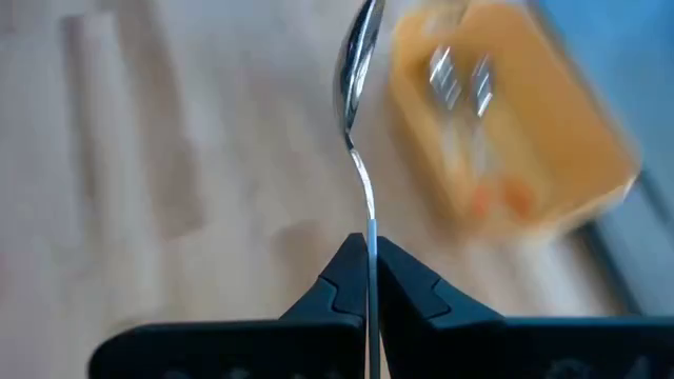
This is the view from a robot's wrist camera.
At what distance from the camera does point 263,39 appear (centimeters)?
Answer:
33.9cm
What's the distance from my viewpoint to point 353,228 (centimeters)?
Answer:
29.2cm
Where along the depth axis is point 118,79, counting from the camera (centimeters)?
Answer:
29.7cm
Taking depth into account, what's the distance between point 479,255 and point 187,126 (centimeters)?
Answer:
28.1cm
depth from camera for point 612,161
Answer in centimeters.
Answer:
27.6cm
How far away does point 479,255 sit from the point where this was shot (centimeters)?
Answer:
30.5cm
what's the real distance point 353,228 to point 118,79
Answer in centimeters.
Answer:
24.4cm
I'd like the distance from the camera to point 261,277. Answer in centimeters.
Answer:
26.6cm
